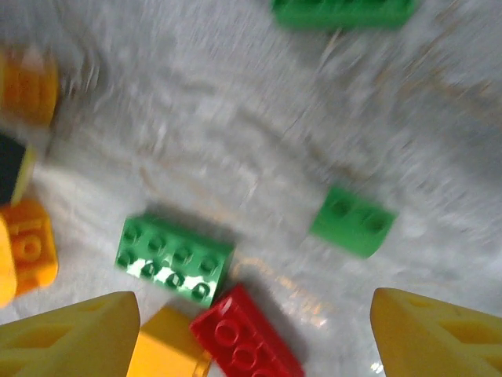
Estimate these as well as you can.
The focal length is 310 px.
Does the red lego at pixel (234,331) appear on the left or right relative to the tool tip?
left
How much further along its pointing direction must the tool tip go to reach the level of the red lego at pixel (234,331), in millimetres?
49 millimetres
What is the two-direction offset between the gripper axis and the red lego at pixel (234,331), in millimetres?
11 millimetres left and 71 millimetres down
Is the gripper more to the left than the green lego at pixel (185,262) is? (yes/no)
no
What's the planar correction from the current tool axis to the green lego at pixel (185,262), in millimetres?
38 millimetres left and 37 millimetres down
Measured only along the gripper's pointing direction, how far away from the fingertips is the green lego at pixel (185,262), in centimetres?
6.6 centimetres
